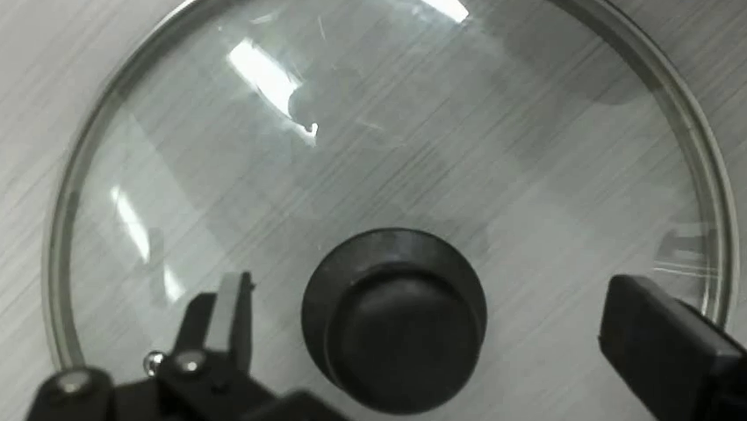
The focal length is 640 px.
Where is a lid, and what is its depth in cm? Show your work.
Position in the image: (394, 83)
Opposite edges: (91, 115), (736, 262)
Span in pixels = sqrt((736 - 91)^2 + (262 - 115)^2) = 662 px
True span: about 23.5 cm
Depth = focal length * true span / span in pixels = 640 * 23.5 / 662 = 22.7 cm
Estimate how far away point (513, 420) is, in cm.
24.8
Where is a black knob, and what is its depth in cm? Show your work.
Position in the image: (394, 300)
Opposite edges: (305, 294), (481, 343)
Span in pixels = sqrt((481 - 305)^2 + (343 - 294)^2) = 183 px
True span: about 5.5 cm
Depth = focal length * true span / span in pixels = 640 * 5.5 / 183 = 19.2 cm
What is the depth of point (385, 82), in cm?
22.9
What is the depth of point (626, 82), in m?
0.220
